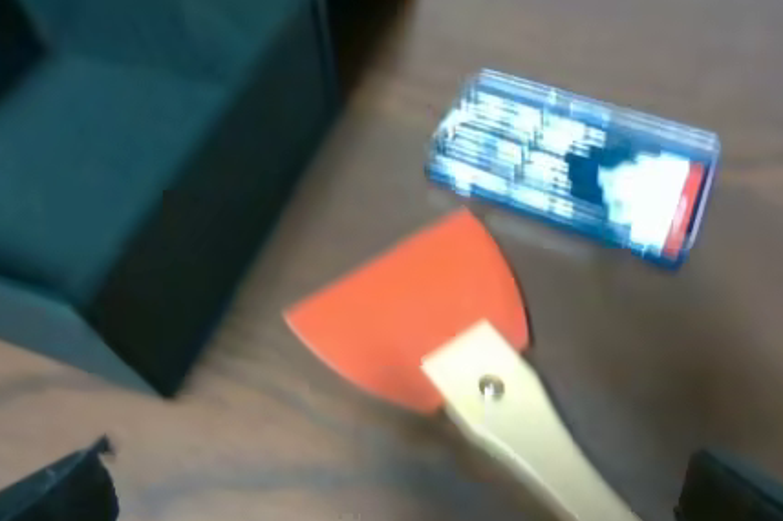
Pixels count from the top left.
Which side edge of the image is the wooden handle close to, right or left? Right.
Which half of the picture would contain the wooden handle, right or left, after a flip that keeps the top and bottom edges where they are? Left.
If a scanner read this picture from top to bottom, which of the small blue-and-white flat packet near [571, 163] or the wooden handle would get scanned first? The small blue-and-white flat packet.
